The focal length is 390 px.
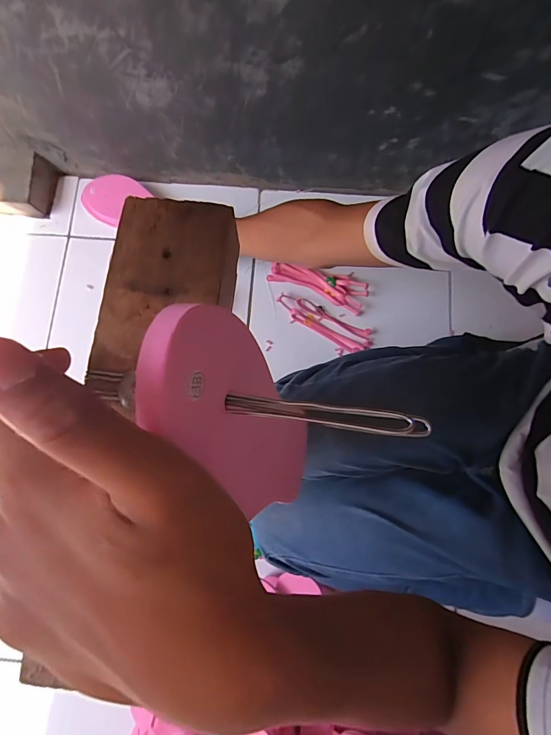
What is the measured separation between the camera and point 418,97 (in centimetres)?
58.3

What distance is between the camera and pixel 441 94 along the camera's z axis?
576 millimetres

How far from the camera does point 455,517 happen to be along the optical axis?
450 millimetres

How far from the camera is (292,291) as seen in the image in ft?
2.499

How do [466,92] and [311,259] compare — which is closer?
[311,259]

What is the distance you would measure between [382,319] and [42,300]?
698mm

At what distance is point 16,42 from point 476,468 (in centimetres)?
87.0

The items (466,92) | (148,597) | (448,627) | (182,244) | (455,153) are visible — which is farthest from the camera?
(455,153)

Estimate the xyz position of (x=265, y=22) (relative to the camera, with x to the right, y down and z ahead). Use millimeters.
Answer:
(-13, -448, 506)

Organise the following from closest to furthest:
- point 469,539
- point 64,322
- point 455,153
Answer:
point 469,539
point 455,153
point 64,322

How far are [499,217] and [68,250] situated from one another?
0.818 metres

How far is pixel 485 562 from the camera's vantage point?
1.440ft

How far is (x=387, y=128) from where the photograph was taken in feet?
2.095

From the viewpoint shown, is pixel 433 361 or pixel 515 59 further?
pixel 515 59

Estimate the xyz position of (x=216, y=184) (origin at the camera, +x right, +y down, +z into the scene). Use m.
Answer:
(-0.122, -0.381, 0.809)

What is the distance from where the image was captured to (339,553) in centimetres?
49.7

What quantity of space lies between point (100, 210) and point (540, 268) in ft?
2.620

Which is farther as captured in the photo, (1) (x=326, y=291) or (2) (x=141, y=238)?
(1) (x=326, y=291)

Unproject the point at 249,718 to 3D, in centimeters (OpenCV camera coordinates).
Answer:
(-0.9, 11.7, 13.0)

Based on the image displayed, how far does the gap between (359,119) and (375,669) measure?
703 millimetres

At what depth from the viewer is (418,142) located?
663 millimetres

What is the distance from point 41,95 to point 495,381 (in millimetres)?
807

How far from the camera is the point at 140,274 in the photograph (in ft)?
0.616
